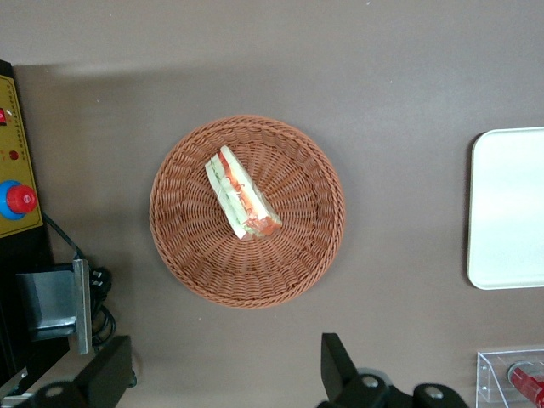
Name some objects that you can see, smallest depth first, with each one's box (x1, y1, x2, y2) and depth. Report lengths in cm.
- wrapped sandwich: [206, 145, 282, 241]; 42.3 cm
- yellow control box: [0, 75, 43, 238]; 46.9 cm
- round wicker basket: [150, 116, 345, 309]; 54.3 cm
- white rectangular tray: [468, 128, 544, 290]; 54.4 cm
- clear plastic container: [476, 346, 544, 408]; 59.2 cm

